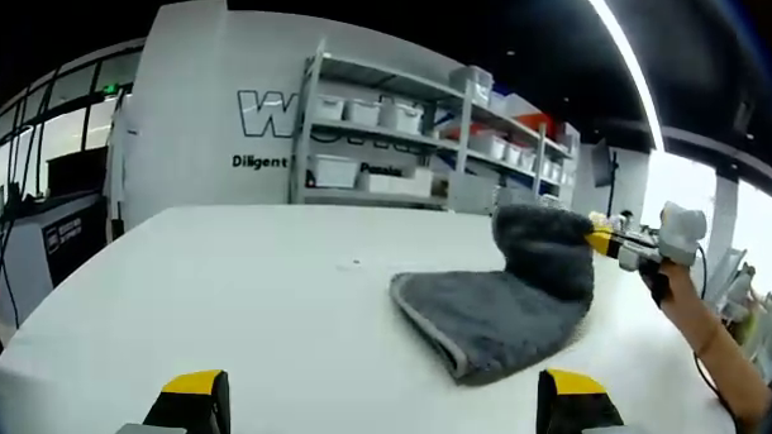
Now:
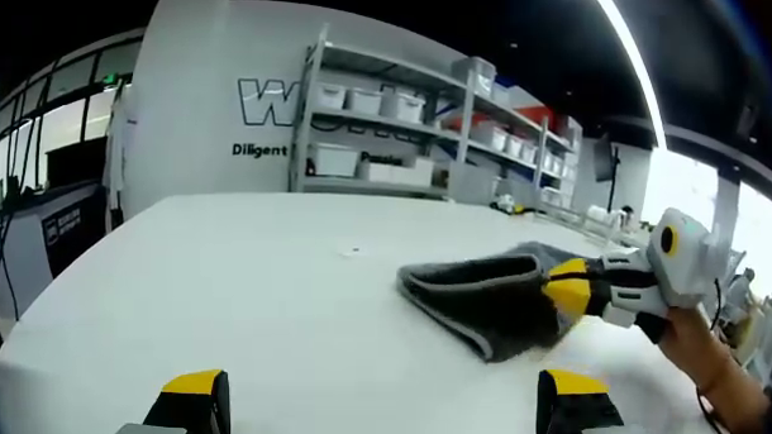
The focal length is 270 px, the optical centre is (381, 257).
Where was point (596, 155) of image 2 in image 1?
[594, 160]
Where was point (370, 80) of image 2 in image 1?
[368, 91]
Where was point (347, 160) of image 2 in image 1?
[346, 171]
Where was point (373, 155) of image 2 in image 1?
[373, 165]
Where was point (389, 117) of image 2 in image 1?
[388, 127]
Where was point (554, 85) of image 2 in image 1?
[552, 92]
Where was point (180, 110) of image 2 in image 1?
[180, 121]
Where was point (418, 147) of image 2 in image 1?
[417, 157]
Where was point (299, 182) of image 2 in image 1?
[299, 194]
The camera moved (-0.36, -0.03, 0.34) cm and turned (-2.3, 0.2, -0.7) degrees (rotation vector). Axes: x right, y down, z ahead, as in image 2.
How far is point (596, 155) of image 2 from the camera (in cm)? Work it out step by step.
Same point in image 1: (594, 160)
Lens distortion: too large to triangulate
Depth ≈ 174.4 cm
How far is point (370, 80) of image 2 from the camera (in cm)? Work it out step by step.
Same point in image 1: (368, 91)
Lens distortion: too large to triangulate
Depth ≈ 233.9 cm
